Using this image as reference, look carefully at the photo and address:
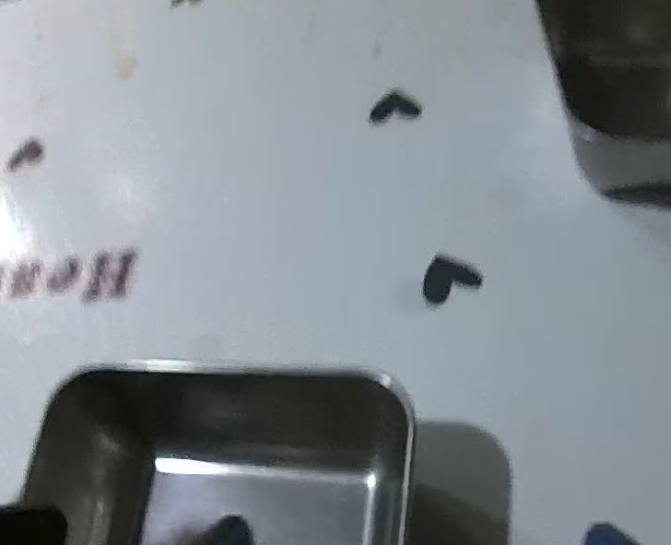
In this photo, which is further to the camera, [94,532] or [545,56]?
[545,56]

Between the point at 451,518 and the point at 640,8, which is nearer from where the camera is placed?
the point at 451,518

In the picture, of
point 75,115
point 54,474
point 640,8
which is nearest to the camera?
point 54,474

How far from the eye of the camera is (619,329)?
25.0 cm

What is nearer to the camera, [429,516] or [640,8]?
[429,516]

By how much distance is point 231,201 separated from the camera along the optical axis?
0.331m

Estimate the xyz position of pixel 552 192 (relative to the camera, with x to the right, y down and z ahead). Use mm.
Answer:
(97, -38, 298)

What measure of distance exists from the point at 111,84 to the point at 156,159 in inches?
3.92

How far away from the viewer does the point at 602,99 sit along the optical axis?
0.329 meters

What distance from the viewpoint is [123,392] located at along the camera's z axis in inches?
8.58

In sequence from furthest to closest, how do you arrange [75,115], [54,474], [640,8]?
[75,115], [640,8], [54,474]

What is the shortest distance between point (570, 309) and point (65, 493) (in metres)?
0.202

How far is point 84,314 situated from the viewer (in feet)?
1.015

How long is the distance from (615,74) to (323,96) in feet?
0.525

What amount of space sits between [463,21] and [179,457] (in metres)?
0.298

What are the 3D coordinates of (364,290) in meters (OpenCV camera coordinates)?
(0.012, 0.007, 0.285)

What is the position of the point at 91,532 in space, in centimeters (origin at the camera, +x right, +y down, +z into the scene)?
(-8.6, 8.5, 21.0)

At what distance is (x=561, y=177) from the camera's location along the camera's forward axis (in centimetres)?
30.2

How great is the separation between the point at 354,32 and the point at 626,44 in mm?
160

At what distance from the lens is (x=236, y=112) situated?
37.4cm

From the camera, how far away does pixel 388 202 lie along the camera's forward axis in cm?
31.1

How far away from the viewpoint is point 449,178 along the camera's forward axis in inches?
12.35

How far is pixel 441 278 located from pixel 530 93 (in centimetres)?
12.9
